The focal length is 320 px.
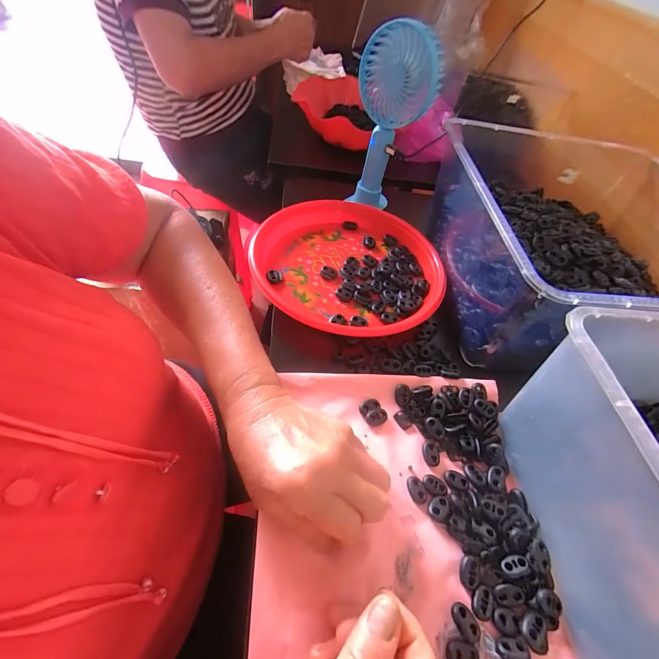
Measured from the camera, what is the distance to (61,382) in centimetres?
18.4

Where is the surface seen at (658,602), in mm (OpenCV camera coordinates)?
(251, 208, 243)

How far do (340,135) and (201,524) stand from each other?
591 millimetres

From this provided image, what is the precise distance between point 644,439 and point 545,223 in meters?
0.287

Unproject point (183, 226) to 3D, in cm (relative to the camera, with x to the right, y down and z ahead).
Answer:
(-14.6, -10.3, 32.0)

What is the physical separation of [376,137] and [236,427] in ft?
1.357

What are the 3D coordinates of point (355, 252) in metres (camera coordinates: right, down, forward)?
(0.036, -0.106, 0.437)

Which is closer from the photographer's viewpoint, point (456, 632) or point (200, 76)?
point (456, 632)

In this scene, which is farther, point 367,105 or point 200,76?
point 200,76

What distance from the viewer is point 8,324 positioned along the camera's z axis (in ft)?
0.555

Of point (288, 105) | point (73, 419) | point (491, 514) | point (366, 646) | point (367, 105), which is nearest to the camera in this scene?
point (366, 646)

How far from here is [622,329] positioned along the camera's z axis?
23.3cm

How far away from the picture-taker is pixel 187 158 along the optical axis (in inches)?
33.47

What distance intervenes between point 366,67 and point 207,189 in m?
0.621

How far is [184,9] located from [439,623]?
91.1 cm

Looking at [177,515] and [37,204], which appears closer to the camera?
[37,204]

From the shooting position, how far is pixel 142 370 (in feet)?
0.764

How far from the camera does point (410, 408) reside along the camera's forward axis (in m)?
0.313

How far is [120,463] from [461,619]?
10.16 inches

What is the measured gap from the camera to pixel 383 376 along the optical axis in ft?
1.069

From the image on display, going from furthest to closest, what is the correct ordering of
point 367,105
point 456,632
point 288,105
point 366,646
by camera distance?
point 288,105 → point 367,105 → point 456,632 → point 366,646

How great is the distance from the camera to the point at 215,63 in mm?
610

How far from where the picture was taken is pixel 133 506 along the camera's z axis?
21.9 cm
